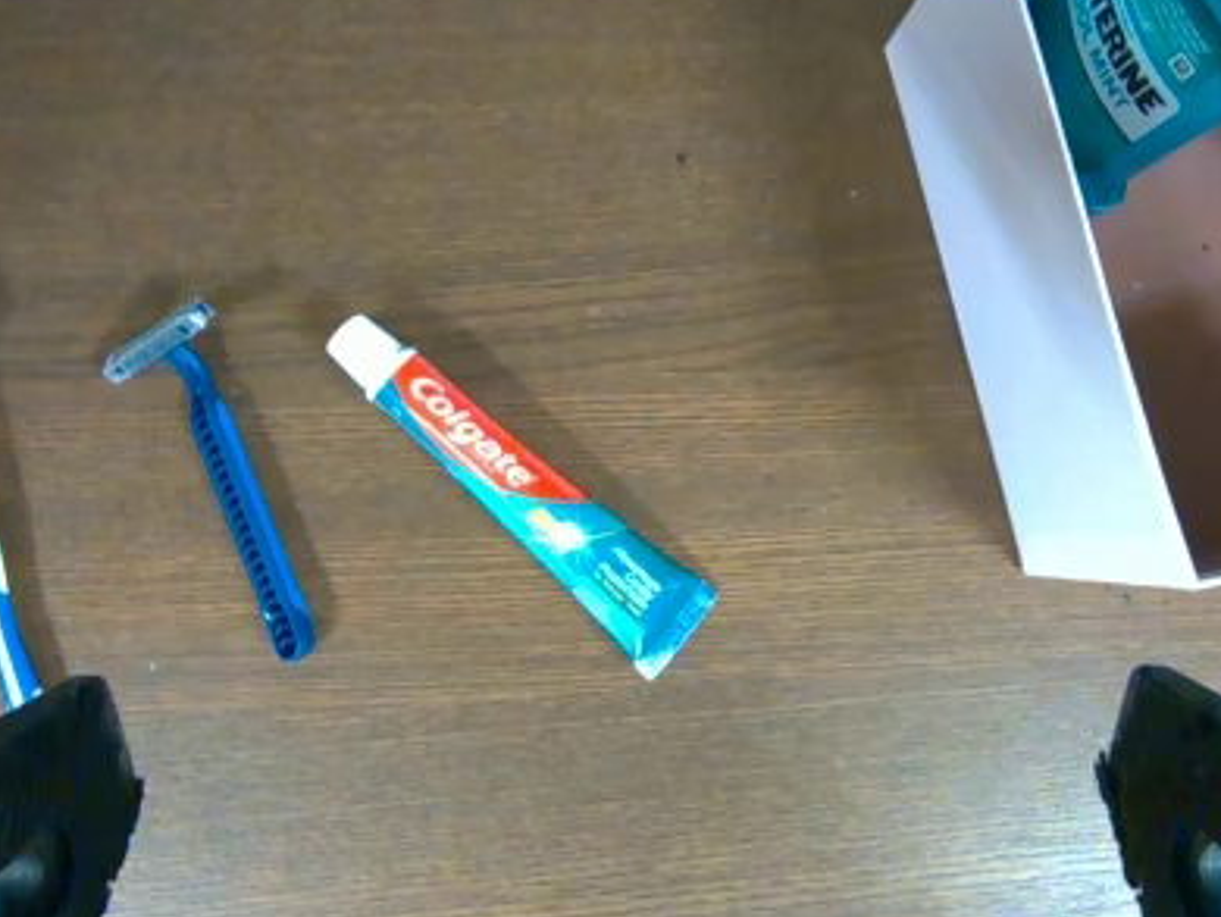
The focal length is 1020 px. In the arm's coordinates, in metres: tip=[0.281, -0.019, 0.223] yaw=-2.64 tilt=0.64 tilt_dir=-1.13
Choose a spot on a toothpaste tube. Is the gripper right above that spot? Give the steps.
Toothpaste tube: at (637, 589)
Going straight down, the gripper lands at: (594, 612)
Error right in the image ≈ 0.013 m
Error up in the image ≈ 0.007 m
Image right, in the arm's axes = (cos(yaw), sin(yaw)) = (cos(-2.64), sin(-2.64)) = (-0.877, -0.481)
Image up, in the arm's axes = (-sin(yaw), cos(yaw)) = (0.481, -0.877)
Move = error right × image right + error up × image up = 0.013 × (-0.877, -0.481) + 0.007 × (0.481, -0.877) = (-0.008, -0.012) m
Goal = tip + move = (0.281, -0.019) + (-0.008, -0.012) = (0.273, -0.031) m
Distance to move = √((-0.008)² + (-0.012)²) = 0.014 m
Lined up (within 0.02 m)? 0.014 < 0.02, so yes
